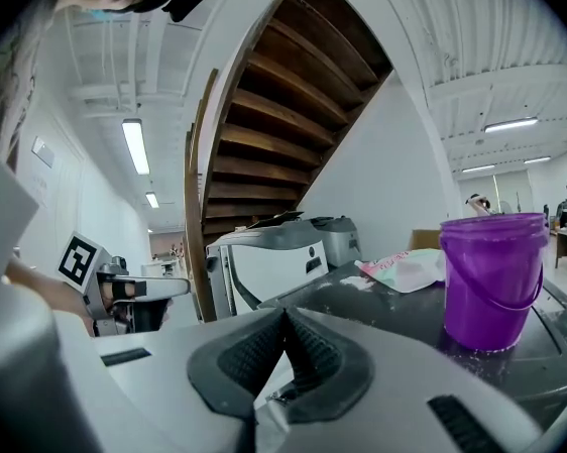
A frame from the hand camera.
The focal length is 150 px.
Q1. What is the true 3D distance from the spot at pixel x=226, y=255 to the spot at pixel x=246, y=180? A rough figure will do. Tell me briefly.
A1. About 0.98 m, straight-line.

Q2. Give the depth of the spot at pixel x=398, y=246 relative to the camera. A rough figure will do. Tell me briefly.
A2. Roughly 1.13 m from the viewpoint.

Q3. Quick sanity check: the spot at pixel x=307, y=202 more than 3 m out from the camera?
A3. no

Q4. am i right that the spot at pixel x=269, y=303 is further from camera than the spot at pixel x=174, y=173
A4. no

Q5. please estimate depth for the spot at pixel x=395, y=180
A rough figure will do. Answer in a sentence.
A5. It's about 1.12 m away.

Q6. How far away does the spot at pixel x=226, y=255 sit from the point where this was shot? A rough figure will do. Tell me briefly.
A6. Somewhere near 0.74 m.

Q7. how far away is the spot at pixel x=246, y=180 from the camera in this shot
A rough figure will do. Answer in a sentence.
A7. That's 1.50 m.

